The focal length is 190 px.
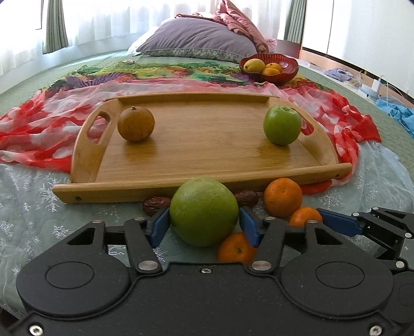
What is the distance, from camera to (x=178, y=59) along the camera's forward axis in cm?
82.3

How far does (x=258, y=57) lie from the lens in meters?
0.65

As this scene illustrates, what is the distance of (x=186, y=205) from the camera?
0.13 meters

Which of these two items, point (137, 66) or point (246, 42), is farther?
point (246, 42)

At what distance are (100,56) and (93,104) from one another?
3.852 feet

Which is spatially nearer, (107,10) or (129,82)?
(129,82)

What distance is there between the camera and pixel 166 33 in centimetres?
87.5

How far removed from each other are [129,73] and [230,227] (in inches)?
23.00

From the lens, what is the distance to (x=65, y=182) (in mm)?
193

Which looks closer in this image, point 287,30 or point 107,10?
point 107,10

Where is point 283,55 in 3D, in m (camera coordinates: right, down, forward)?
(0.298, -0.415, 0.621)

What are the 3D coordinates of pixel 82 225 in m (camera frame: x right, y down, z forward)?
(-0.120, 0.061, 0.151)

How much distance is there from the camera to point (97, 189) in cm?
16.2

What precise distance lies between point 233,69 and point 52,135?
0.60 metres

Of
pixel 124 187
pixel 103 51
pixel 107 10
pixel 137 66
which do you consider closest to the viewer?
pixel 124 187

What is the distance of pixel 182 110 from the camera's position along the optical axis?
1.116 ft

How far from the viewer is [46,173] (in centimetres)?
19.8

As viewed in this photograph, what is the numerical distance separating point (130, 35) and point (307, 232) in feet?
5.84

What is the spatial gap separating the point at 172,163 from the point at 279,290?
193mm

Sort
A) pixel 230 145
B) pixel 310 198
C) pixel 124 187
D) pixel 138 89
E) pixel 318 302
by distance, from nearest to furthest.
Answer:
pixel 318 302 → pixel 124 187 → pixel 310 198 → pixel 230 145 → pixel 138 89

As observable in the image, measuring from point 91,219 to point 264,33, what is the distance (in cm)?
191.4

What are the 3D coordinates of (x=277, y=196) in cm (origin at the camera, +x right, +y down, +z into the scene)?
(6.8, 3.2, 17.5)

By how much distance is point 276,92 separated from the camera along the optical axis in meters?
0.45
